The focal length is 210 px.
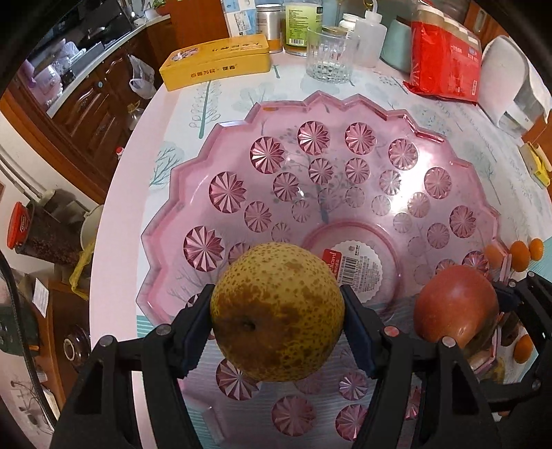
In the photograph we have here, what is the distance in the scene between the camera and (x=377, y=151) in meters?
0.166

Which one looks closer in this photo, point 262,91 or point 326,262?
point 326,262

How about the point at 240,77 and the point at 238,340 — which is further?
the point at 240,77

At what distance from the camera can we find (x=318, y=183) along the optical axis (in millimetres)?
178

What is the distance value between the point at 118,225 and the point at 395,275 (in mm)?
287

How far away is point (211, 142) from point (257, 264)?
0.100 meters

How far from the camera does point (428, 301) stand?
100 millimetres

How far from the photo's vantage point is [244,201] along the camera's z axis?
0.511 ft

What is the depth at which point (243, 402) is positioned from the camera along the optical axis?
93mm

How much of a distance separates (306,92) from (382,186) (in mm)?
186

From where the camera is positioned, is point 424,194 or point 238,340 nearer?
point 238,340

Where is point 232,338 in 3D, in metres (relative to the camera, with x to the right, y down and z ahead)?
(-0.018, 0.045, 0.083)

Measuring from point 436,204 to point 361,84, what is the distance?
25.1 cm

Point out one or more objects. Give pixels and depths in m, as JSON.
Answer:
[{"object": "pink bowl", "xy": [345, 114], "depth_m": 0.155}, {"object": "speckled pear", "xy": [278, 313], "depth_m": 0.075}]

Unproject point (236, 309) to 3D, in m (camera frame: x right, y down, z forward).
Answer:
(-0.015, 0.030, 0.081)

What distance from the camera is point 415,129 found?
144 millimetres

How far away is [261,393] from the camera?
10.2 cm

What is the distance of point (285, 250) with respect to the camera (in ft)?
0.307
